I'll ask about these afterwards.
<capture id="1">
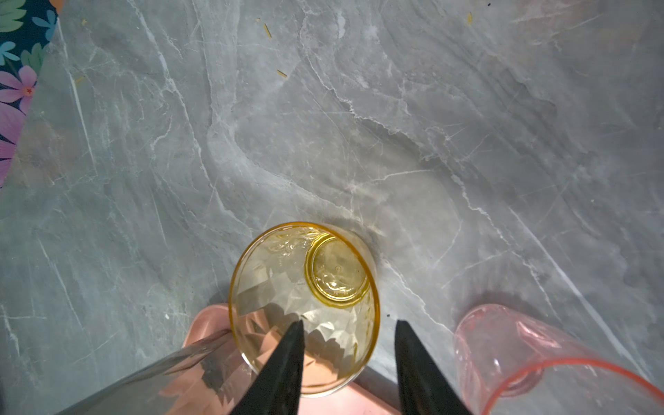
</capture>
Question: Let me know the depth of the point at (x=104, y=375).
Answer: Its depth is about 25.7 cm.

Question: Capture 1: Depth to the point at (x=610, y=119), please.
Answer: It's about 17.5 cm away.

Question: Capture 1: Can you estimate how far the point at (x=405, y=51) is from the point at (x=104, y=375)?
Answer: Best guess: 44.4 cm.

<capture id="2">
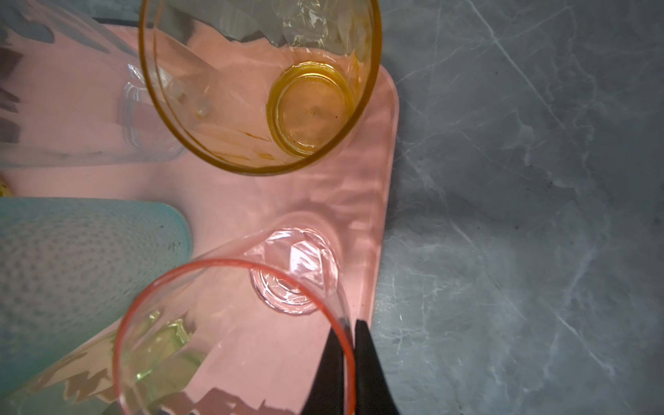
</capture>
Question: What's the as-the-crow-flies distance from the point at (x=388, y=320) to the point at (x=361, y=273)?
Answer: Close to 4.2 cm.

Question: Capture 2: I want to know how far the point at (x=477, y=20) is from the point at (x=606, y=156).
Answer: About 12.6 cm apart.

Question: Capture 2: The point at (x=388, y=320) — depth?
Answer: I'd say 18.0 cm.

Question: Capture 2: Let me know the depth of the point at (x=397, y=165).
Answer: 17.0 cm from the camera.

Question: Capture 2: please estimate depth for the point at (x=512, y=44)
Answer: Maybe 15.9 cm.

